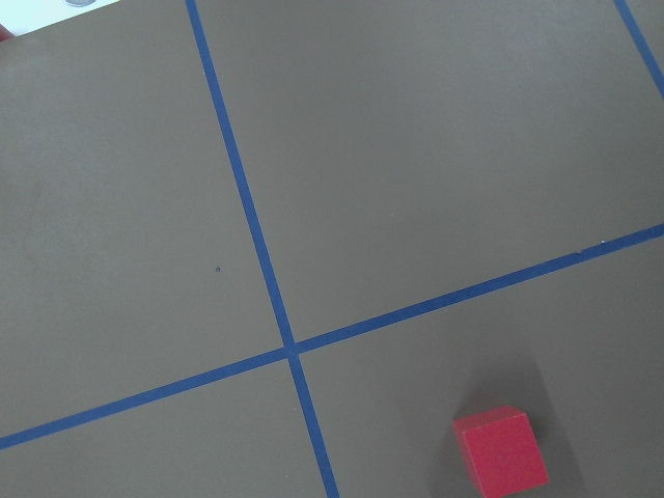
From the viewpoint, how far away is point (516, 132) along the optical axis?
45.0 cm

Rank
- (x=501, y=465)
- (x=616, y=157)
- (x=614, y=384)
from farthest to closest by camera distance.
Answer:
(x=616, y=157)
(x=614, y=384)
(x=501, y=465)

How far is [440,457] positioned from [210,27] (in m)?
0.47

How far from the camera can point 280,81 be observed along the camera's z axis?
47.7cm

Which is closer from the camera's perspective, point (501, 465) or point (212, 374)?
point (501, 465)

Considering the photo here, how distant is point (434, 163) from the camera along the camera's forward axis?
1.477ft

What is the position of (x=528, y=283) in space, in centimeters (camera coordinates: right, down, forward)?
(17.3, 2.9, 42.4)

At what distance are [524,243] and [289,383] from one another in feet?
0.80

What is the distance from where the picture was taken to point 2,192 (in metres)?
0.48

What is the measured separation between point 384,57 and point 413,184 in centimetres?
13.2

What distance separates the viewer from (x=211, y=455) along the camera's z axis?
1.372 feet

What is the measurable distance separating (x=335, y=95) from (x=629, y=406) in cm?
37.9

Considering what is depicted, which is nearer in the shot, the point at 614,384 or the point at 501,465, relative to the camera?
the point at 501,465

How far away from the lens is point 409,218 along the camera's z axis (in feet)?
1.45

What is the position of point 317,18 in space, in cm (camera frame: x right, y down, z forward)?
(-1.4, -23.5, 48.6)

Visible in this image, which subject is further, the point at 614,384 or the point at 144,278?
the point at 144,278

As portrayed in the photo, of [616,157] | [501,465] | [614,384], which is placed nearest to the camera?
[501,465]

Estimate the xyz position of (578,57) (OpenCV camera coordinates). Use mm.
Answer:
(235, -185, 458)

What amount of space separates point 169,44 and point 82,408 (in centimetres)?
36.4

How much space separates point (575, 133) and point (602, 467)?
292 mm

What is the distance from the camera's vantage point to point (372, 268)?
0.44m

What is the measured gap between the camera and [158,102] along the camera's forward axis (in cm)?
48.3

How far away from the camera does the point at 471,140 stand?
0.45 m
